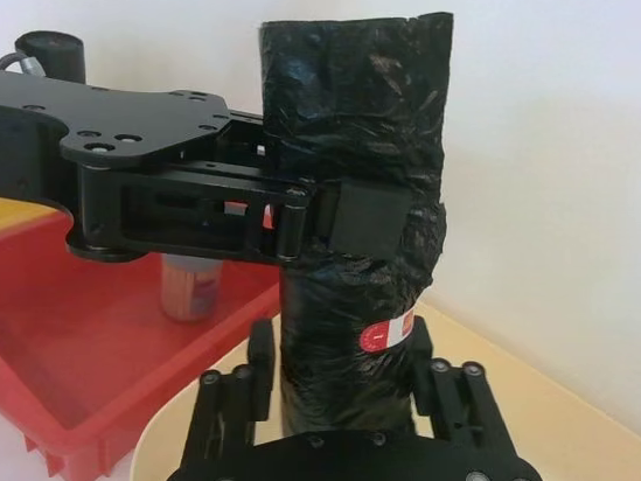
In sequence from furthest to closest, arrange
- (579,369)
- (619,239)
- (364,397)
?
1. (579,369)
2. (619,239)
3. (364,397)

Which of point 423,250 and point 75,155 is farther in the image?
point 423,250

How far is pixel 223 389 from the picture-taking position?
0.14m

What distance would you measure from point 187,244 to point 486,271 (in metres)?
0.28

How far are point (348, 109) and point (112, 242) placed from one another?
0.06m

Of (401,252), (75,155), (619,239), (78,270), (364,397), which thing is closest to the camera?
(75,155)

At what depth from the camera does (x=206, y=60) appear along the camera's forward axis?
1.402 feet

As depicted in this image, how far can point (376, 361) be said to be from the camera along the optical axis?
14.9 centimetres

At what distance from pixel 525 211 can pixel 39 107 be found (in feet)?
0.94

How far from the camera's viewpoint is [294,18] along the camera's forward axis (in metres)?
0.36

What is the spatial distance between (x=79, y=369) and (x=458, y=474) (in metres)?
0.31

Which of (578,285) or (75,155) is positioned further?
(578,285)

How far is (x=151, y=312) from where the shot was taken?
380 mm

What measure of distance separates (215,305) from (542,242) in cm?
25.7

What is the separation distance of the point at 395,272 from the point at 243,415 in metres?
0.06

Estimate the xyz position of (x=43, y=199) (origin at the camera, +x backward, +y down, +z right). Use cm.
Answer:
(-10.9, -1.0, -6.6)

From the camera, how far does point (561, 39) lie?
0.841 feet

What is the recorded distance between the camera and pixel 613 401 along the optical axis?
0.32 metres

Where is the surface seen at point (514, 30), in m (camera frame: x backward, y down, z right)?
(-0.270, -0.125, 0.115)

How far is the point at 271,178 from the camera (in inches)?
4.06

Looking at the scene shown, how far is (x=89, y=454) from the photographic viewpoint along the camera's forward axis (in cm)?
24.5

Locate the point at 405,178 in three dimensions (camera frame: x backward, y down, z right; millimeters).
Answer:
(-117, -16, 22)

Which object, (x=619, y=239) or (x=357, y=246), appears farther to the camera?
(x=619, y=239)
